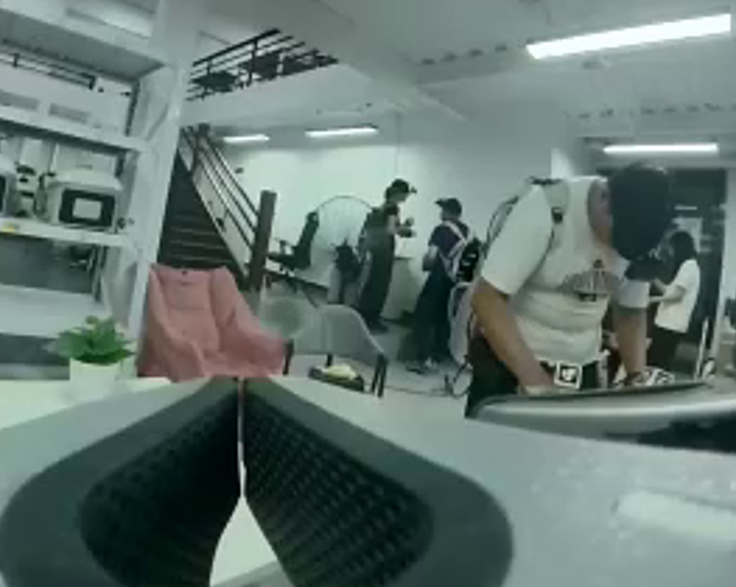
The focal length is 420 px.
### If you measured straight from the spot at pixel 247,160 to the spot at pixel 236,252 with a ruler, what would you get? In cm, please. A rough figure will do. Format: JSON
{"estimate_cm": 179}

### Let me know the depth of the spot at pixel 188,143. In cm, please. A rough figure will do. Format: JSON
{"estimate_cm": 625}

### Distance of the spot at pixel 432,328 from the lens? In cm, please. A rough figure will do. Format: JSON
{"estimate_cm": 443}

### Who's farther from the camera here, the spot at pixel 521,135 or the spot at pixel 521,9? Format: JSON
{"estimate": "spot at pixel 521,135"}

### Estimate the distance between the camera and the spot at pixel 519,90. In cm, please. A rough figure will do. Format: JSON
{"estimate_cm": 427}

